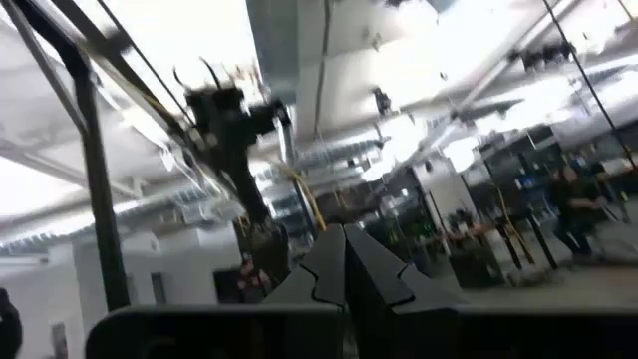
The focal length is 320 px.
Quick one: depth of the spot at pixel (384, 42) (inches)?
approx. 129.5 inches

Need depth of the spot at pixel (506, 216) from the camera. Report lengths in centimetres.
approx. 462.5 centimetres

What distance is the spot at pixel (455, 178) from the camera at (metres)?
approx. 5.122 metres

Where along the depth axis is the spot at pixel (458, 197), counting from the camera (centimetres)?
approx. 501.6 centimetres

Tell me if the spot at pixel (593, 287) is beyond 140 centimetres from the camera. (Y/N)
Y

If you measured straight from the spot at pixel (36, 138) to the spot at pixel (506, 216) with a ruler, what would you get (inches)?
approx. 219.7 inches

